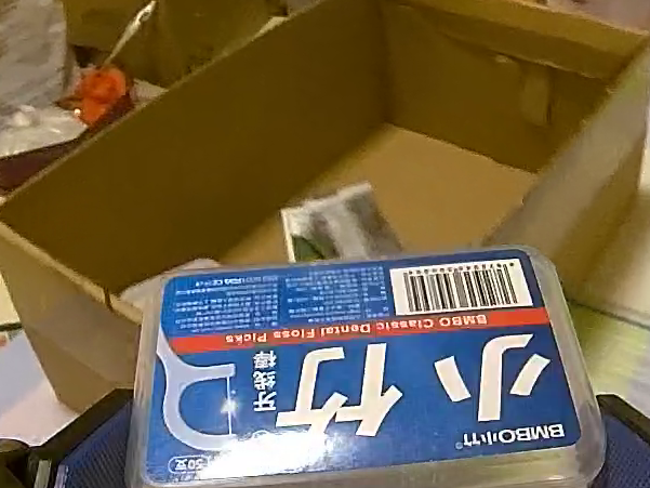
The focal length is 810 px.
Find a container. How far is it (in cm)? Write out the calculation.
Position in the image: (353, 408)
Opposite edges: (132, 423), (590, 390)
Span in pixels = √((590 - 132)² + (423 - 390)²) = 459 px
Physical span ≈ 7.3 cm
Depth = focal length × physical span / span in pixels = 810 × 7.3 / 459 = 12.9 cm
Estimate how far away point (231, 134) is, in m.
0.501
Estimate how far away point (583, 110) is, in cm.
52.3
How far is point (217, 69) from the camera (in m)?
0.473
